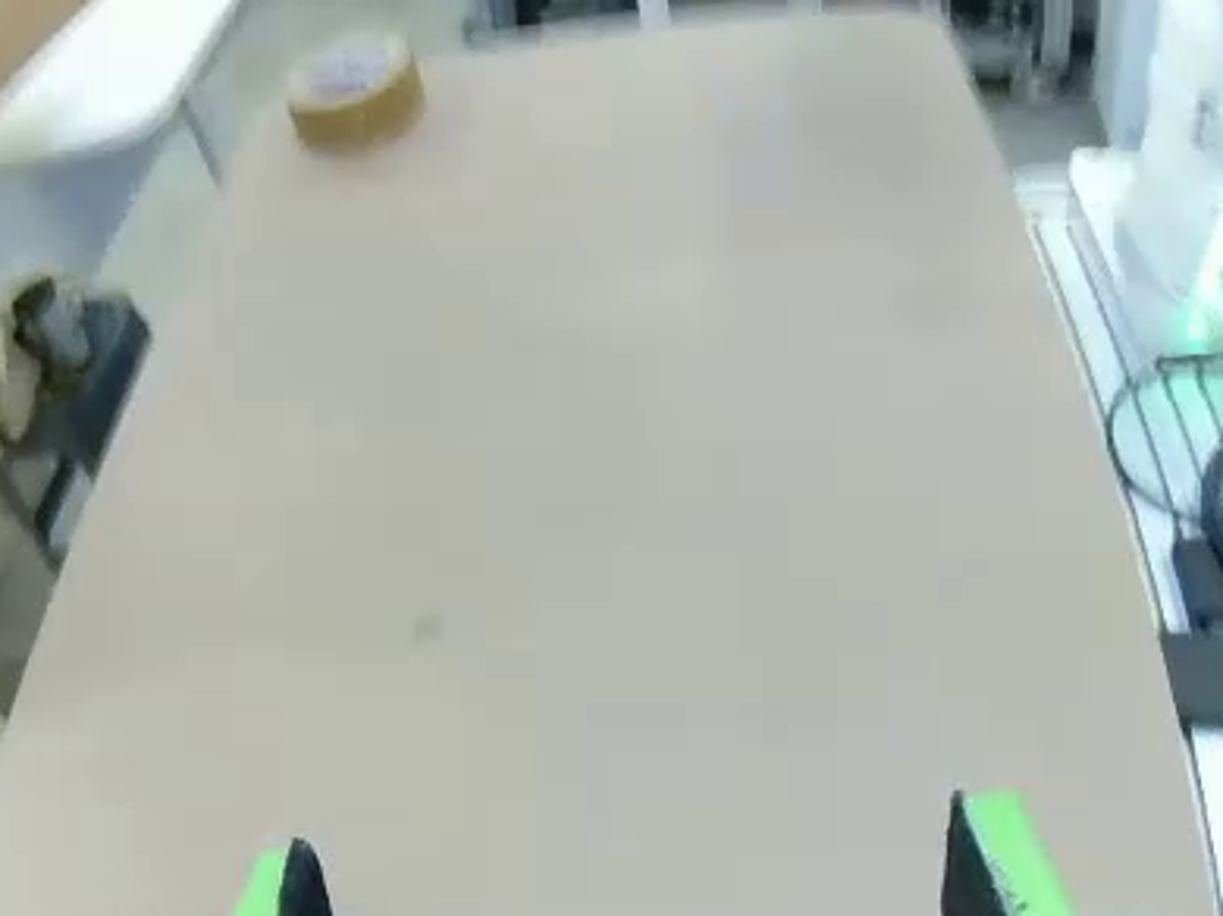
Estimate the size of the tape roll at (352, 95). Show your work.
Real span ≈ 10.5 cm
Edges: (294, 114), (419, 72)
Apparent span = √((419 − 294)² + (114 − 72)²) = 132 px
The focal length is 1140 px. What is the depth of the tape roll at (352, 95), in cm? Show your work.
Distance from the camera = focal length × real span ÷ apparent span = 1140 × 10.5 ÷ 132 = 90.7 cm
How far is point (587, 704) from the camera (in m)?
0.53
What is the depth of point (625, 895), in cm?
46.5
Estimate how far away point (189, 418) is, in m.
0.71
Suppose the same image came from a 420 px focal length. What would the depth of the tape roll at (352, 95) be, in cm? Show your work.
Distance from the camera = focal length × real span ÷ apparent span = 420 × 10.5 ÷ 132 = 33.4 cm
